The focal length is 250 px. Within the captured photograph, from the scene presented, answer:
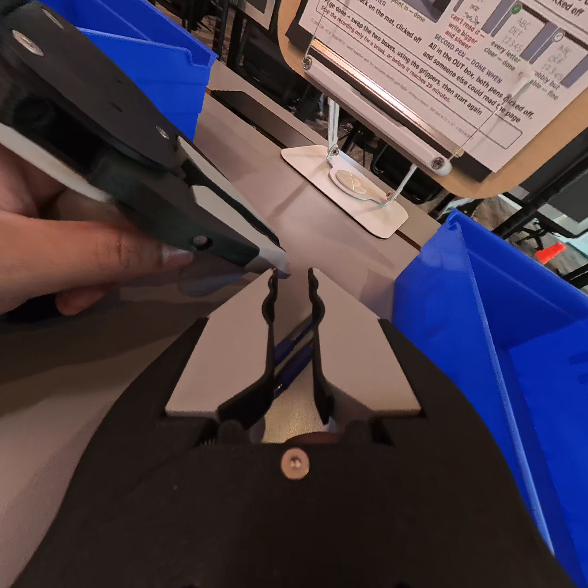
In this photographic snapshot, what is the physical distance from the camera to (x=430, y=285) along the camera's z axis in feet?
0.744

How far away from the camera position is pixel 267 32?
0.637m

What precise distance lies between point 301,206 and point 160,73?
0.190 metres

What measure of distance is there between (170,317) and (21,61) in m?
0.139

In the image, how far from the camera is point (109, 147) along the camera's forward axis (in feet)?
0.236

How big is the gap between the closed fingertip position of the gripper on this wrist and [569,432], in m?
0.315

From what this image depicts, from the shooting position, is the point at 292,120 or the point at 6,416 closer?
the point at 6,416

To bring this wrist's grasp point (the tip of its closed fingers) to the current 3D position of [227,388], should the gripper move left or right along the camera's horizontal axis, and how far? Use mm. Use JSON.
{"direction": "left", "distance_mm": 18}

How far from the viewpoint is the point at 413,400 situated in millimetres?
66

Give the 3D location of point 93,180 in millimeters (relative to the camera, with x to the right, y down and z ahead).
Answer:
(-57, -32, 70)

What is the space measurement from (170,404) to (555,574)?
0.264 feet

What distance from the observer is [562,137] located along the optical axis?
0.750 ft

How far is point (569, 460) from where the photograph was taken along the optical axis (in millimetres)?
227

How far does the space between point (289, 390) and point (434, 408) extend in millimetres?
128

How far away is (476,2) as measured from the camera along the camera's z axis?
222mm

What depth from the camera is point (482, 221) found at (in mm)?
3698

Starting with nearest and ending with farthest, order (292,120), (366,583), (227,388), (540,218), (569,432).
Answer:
(366,583) < (227,388) < (569,432) < (292,120) < (540,218)

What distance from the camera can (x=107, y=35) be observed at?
159 millimetres

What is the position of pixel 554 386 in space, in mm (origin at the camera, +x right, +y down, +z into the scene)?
(283, 100, 269)

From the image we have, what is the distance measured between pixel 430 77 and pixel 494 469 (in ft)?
1.124

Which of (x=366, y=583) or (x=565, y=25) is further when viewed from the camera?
(x=565, y=25)

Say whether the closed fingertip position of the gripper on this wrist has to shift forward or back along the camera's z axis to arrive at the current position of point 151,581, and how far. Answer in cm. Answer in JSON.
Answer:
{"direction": "back", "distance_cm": 11.6}

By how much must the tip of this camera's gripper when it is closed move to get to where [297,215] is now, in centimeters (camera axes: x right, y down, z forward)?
(0.5, -8.7, 16.7)

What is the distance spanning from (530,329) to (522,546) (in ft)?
1.204

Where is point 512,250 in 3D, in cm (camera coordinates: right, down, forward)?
(23.1, -4.6, 26.1)

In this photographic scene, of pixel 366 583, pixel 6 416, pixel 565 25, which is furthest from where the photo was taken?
pixel 565 25

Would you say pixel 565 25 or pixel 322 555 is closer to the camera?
pixel 322 555
